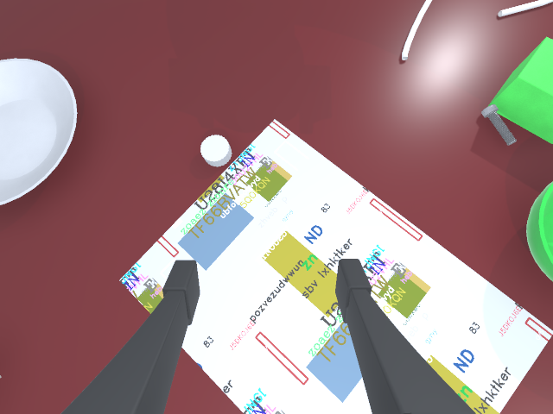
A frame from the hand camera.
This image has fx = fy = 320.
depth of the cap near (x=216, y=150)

11.8 inches

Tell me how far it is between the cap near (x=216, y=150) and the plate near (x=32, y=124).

8.0 inches

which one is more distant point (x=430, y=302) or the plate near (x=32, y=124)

the plate near (x=32, y=124)

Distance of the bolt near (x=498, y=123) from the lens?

11.5 inches

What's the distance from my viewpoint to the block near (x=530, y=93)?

10.5 inches

